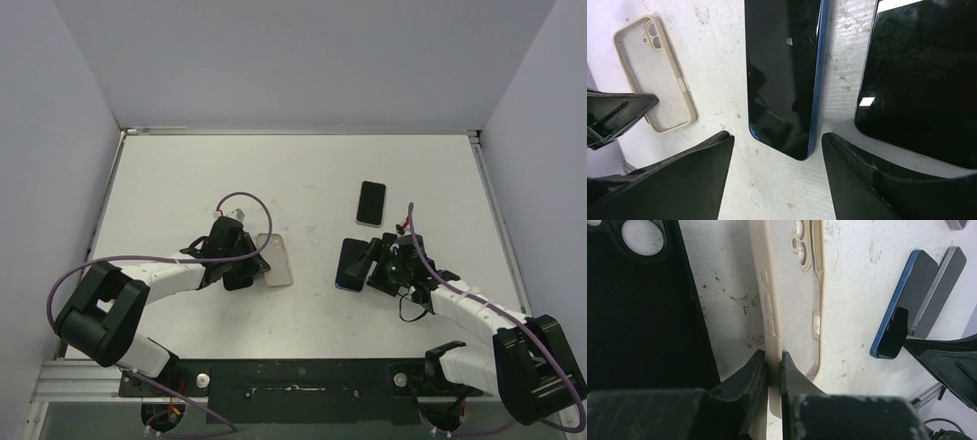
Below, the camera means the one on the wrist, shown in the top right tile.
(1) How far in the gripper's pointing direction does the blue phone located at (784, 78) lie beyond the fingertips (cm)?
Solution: Approx. 3.6 centimeters.
